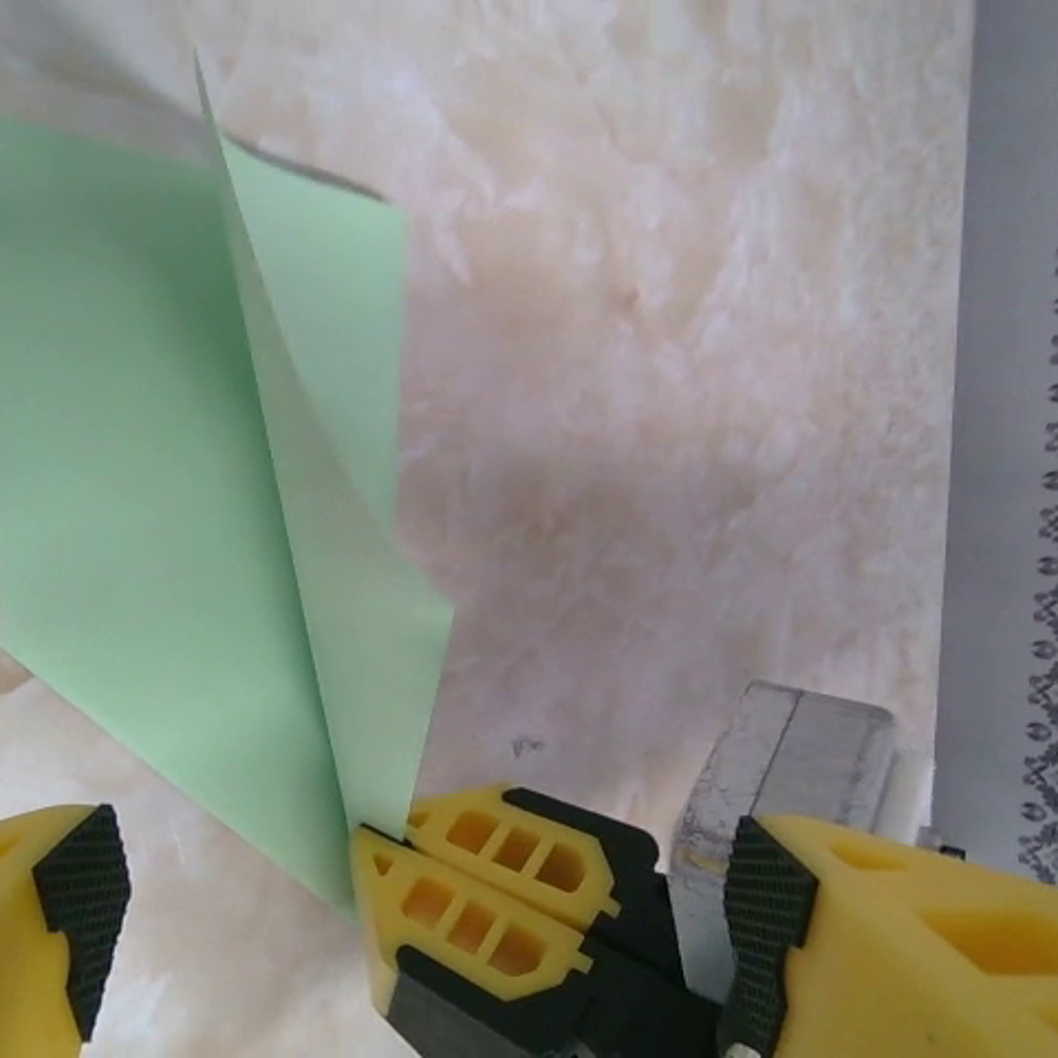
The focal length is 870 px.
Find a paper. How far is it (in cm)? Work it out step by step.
Pixel: (210, 589)
Opposite edges: (204, 170), (231, 824)
Apparent span = √((231 − 204)² + (824 − 170)²) = 655 px
Real span ≈ 14.7 cm
Distance from the camera = focal length × real span / apparent span = 870 × 14.7 / 655 = 19.5 cm
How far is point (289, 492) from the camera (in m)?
0.195
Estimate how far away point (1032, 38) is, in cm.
58.5
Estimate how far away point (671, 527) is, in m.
0.327
